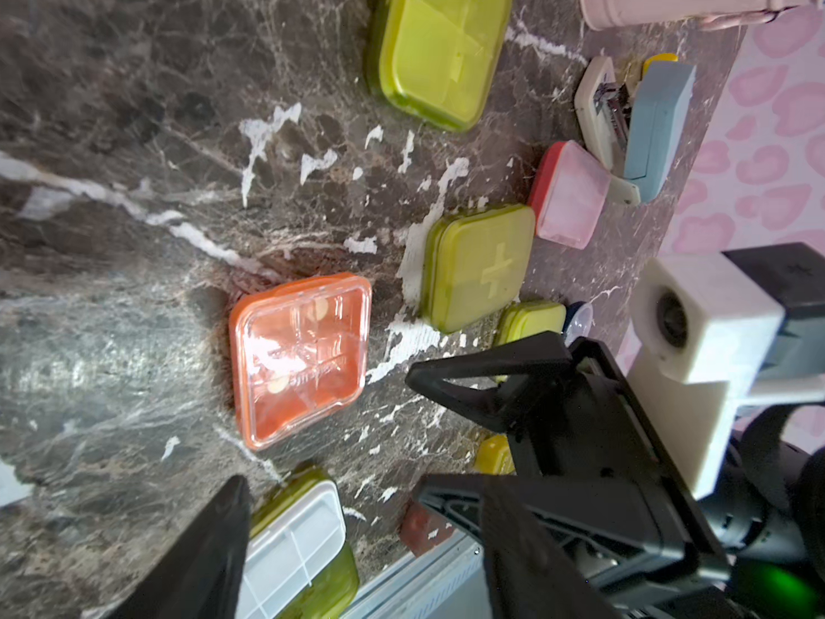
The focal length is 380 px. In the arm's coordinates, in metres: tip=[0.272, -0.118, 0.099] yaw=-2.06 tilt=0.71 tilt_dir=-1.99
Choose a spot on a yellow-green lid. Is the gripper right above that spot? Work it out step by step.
Yellow-green lid: pixel (441, 17)
Where the gripper would land: (237, 354)
Gap right in the image ≈ 0.103 m
Gap up in the image ≈ 0.115 m
Image right, in the arm's axes = (cos(yaw), sin(yaw)) = (cos(-2.06), sin(-2.06)) = (-0.470, -0.883)
Image up, in the arm's axes = (-sin(yaw), cos(yaw)) = (0.883, -0.470)
Move = gap right · image right + gap up · image up = 0.103 · (-0.470, -0.883) + 0.115 · (0.883, -0.470) = (0.053, -0.145) m
Goal = tip + move = (0.272, -0.118) + (0.053, -0.145) = (0.325, -0.263) m
Distance to move = √(0.053² + (-0.145)²) = 0.154 m
Lined up (within 0.02 m)? 0.154 ≥ 0.02, so no
